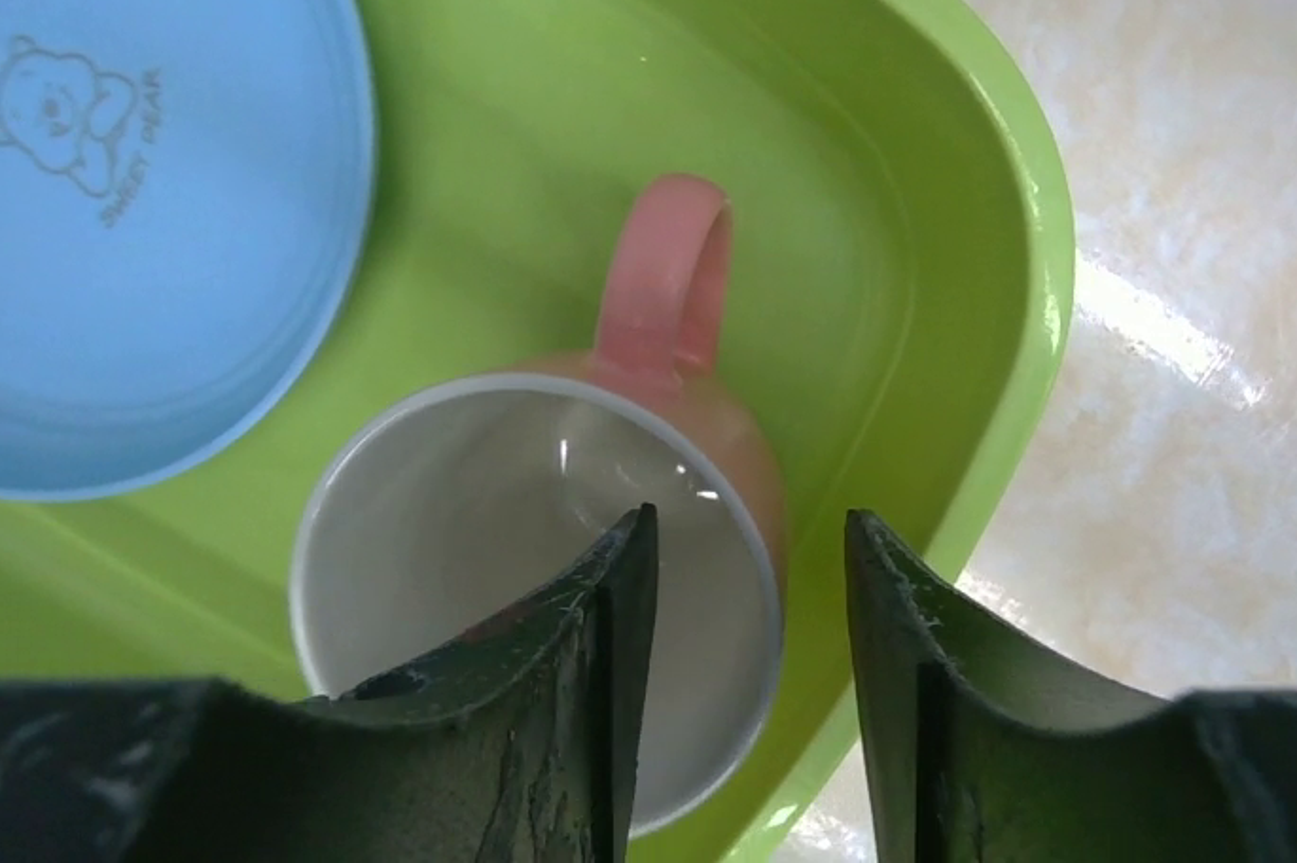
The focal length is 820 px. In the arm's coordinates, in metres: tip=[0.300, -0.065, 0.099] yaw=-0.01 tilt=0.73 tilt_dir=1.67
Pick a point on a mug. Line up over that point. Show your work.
Mug: at (491, 474)
Spot straight below the gripper: (751, 527)
Offset right in the image ≈ -0.063 m
Offset up in the image ≈ 0.001 m
Image right, in the arm's axes = (cos(yaw), sin(yaw)) = (cos(-0.01), sin(-0.01)) = (1.000, -0.010)
Image up, in the arm's axes = (-sin(yaw), cos(yaw)) = (0.010, 1.000)
Move = offset right * image right + offset up * image up = -0.063 * (1.000, -0.010) + 0.001 * (0.010, 1.000) = (-0.063, 0.002) m
Goal = tip + move = (0.300, -0.065) + (-0.063, 0.002) = (0.237, -0.063) m
Length of the move = sqrt((-0.063)^2 + 0.002^2) = 0.063 m
Lined up before moving (within 0.02 m)? 0.063 >= 0.02, so no
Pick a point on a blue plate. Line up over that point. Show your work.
Blue plate: at (173, 110)
Spot straight below the gripper: (751, 527)
Offset right in the image ≈ -0.163 m
Offset up in the image ≈ 0.090 m
Image right, in the arm's axes = (cos(yaw), sin(yaw)) = (cos(-0.01), sin(-0.01)) = (1.000, -0.010)
Image up, in the arm's axes = (-sin(yaw), cos(yaw)) = (0.010, 1.000)
Move = offset right * image right + offset up * image up = -0.163 * (1.000, -0.010) + 0.090 * (0.010, 1.000) = (-0.162, 0.092) m
Goal = tip + move = (0.300, -0.065) + (-0.162, 0.092) = (0.138, 0.027) m
Length of the move = sqrt((-0.162)^2 + 0.092^2) = 0.186 m
Lined up before moving (within 0.02 m)? 0.186 >= 0.02, so no
